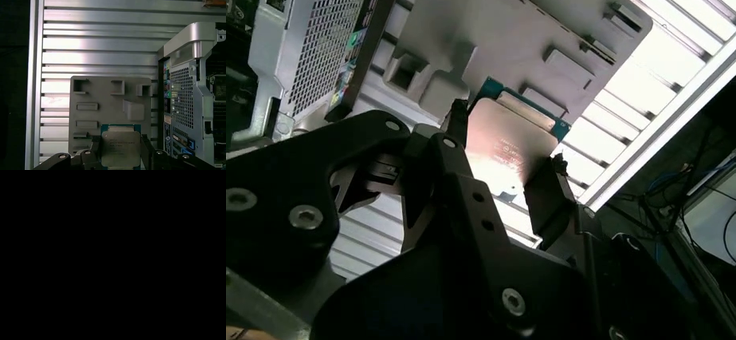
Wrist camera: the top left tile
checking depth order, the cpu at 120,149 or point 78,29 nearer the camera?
the cpu at 120,149
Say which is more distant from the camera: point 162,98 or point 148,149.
Point 162,98 is further.
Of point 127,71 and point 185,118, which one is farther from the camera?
Point 127,71.
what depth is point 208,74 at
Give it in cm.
It's roughly 37.2 centimetres from the lens.
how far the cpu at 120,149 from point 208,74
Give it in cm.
I'd say 34.8 centimetres.
